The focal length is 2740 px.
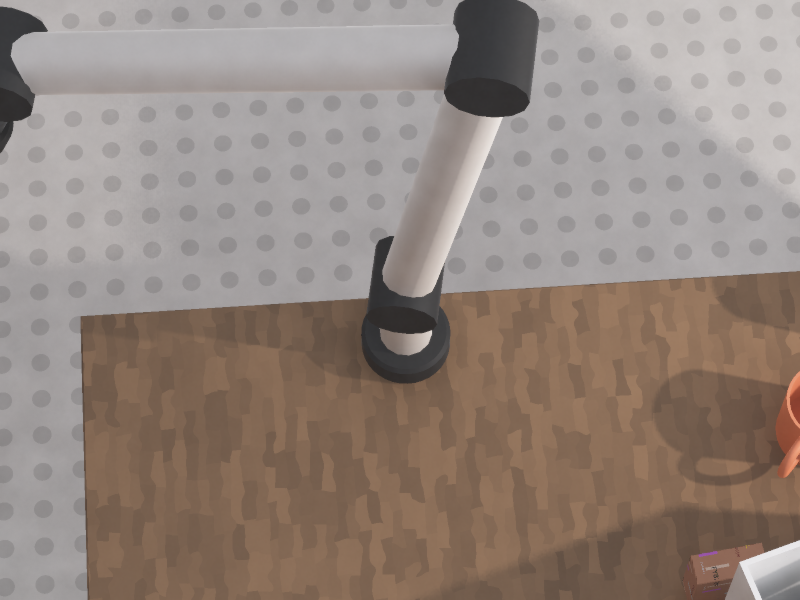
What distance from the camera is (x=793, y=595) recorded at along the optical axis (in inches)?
104.76

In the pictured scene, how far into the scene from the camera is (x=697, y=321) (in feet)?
9.231

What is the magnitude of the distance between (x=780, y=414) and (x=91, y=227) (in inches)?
50.42

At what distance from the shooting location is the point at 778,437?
2756mm

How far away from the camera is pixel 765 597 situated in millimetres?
2625

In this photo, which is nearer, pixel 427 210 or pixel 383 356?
pixel 427 210

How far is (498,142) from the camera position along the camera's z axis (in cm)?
376.3

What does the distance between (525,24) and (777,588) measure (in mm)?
700

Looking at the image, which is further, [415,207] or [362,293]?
[362,293]

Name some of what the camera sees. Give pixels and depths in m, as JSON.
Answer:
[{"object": "box", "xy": [715, 571], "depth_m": 2.626}]

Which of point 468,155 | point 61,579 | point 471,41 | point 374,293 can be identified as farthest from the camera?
point 61,579

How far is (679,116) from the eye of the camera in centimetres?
377.9

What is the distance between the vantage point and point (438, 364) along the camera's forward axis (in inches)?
109.17

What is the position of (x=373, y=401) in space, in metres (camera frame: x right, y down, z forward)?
(-0.027, 0.103, 2.780)

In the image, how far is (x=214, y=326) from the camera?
110.67 inches

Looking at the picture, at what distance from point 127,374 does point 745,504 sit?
638 millimetres

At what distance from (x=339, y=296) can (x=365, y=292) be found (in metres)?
0.035

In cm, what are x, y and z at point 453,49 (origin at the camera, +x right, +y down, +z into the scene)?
(4.3, -20.0, 218.6)
